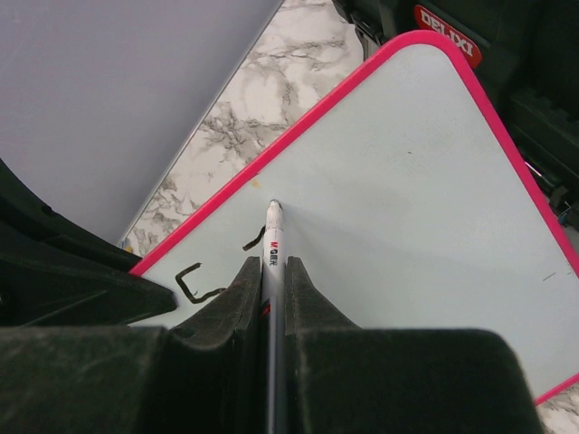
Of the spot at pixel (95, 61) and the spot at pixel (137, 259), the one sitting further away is the spot at pixel (95, 61).
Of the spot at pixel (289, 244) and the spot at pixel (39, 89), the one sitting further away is the spot at pixel (39, 89).
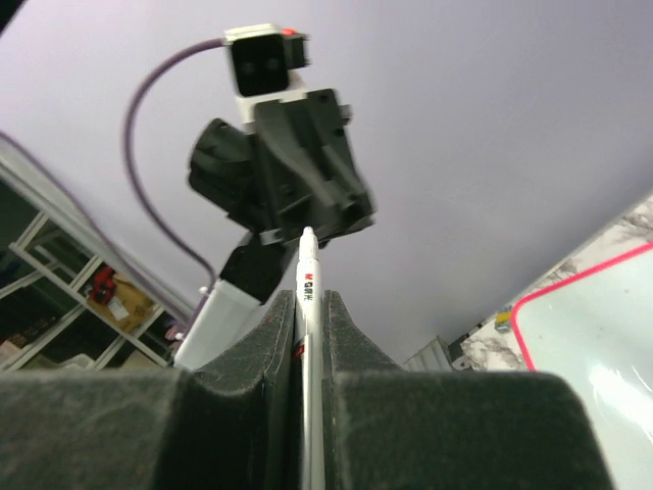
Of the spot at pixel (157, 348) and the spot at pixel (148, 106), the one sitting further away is the spot at pixel (157, 348).
